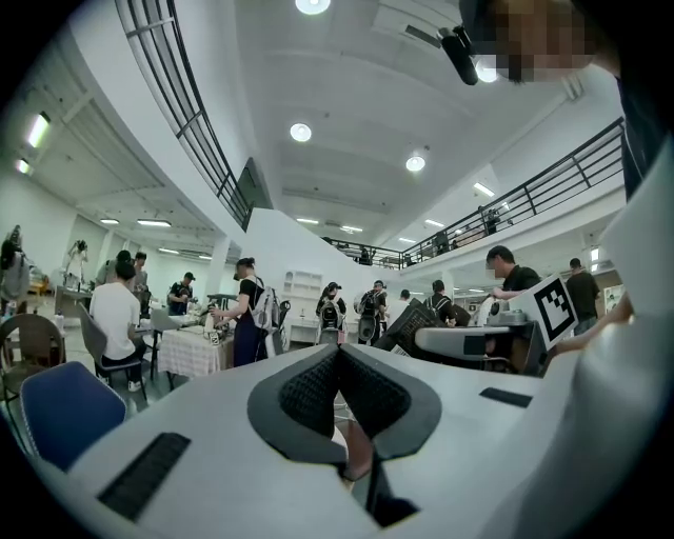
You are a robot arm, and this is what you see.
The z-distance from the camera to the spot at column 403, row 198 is 22.2 feet.
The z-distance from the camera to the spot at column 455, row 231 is 16.1 feet.
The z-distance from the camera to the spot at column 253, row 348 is 4.7 feet.
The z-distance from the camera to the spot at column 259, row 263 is 14.6 feet.
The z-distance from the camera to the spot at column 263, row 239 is 15.3 feet.
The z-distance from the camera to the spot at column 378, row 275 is 22.2 feet.
